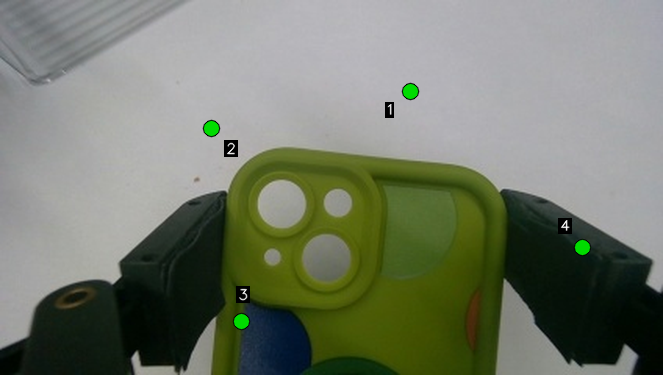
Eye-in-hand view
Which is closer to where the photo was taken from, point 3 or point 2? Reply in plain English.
Comparing point 3 and point 2, the smaller distance from the camera belongs to point 3.
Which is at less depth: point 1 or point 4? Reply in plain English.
Of point 1 and point 4, the one in front from the camera's view is point 4.
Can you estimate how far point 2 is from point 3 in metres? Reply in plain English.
Point 3 and point 2 are 0.11 m apart.
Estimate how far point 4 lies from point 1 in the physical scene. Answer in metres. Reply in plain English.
The actual distance between point 1 and point 4 is close to 0.13 m.
